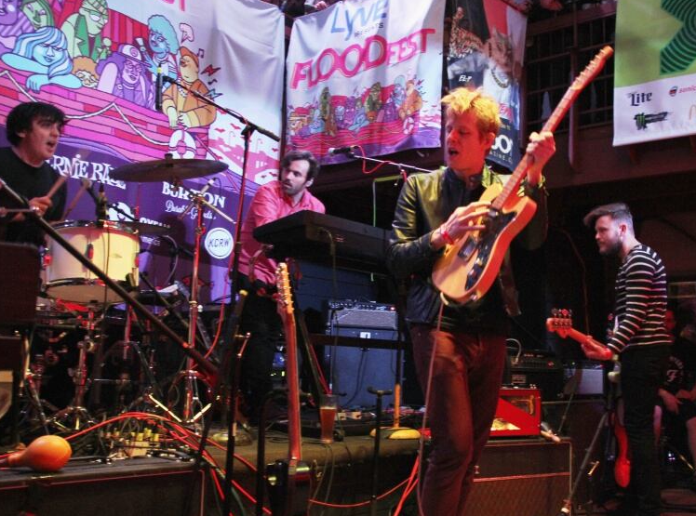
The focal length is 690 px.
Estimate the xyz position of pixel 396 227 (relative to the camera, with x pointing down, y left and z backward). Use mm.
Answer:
(-118, -187, -2646)

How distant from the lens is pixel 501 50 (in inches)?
266

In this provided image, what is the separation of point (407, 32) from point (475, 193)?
4184 millimetres

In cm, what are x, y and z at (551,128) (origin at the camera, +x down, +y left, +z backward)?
(-44, -68, -233)

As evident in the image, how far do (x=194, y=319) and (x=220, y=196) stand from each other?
7.66ft

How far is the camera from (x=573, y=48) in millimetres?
7372

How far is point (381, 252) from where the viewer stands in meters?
3.95

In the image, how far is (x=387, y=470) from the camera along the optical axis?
12.0 feet

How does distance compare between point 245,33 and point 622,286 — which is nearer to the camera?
point 622,286

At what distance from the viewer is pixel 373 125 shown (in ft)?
21.6

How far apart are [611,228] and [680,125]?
2242 millimetres

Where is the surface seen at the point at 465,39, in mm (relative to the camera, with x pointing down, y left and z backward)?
(-2011, -1083, -6354)

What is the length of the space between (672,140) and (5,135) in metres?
5.76

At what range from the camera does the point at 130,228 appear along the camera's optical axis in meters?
3.84

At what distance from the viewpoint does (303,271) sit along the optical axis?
838 centimetres

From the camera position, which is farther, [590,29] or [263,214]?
[590,29]

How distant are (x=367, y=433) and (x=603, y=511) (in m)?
2.23

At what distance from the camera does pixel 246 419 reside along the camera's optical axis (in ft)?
14.3

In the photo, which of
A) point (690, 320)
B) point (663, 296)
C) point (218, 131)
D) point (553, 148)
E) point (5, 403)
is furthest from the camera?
point (690, 320)

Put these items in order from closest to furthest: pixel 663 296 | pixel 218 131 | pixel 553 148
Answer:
pixel 553 148 → pixel 663 296 → pixel 218 131

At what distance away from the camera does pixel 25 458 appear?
2.33m

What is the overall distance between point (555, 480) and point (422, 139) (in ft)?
10.8

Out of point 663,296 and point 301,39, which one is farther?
point 301,39
